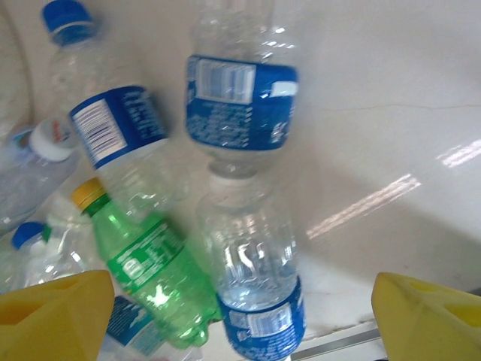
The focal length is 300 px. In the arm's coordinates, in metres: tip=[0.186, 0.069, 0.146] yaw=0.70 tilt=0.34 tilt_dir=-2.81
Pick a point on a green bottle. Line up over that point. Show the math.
Green bottle: pixel (150, 271)
Going straight down, the gripper lands at: (301, 167)
Gap right in the image ≈ -0.100 m
Gap up in the image ≈ -0.077 m
Image right, in the arm's axes = (cos(yaw), sin(yaw)) = (cos(0.70), sin(0.70)) = (0.765, 0.644)
Image up, in the arm's axes = (-sin(yaw), cos(yaw)) = (-0.644, 0.765)
Move = gap right · image right + gap up · image up = -0.100 · (0.765, 0.644) + (-0.077) · (-0.644, 0.765) = (-0.027, -0.123) m
New position = tip + move = (0.186, 0.069) + (-0.027, -0.123) = (0.159, -0.054) m
Distance to move = √((-0.027)² + (-0.123)²) = 0.126 m
Already lined up (within 0.02 m)? 0.126 ≥ 0.02, so no
